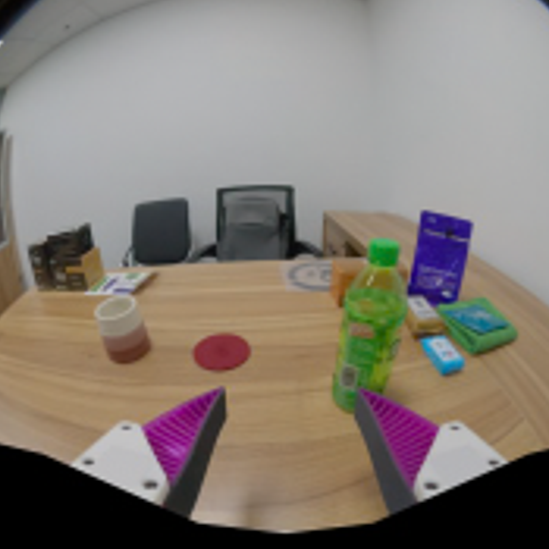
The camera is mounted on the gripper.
Query: Order the surface at [500, 399] and the surface at [290, 123] by distance to the camera: which is closest?
Result: The surface at [500, 399]
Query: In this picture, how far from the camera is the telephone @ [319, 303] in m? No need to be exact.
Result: I can't spot any telephone.
Query: Where in the image can you see any wooden worktop?
Result: [249, 406]
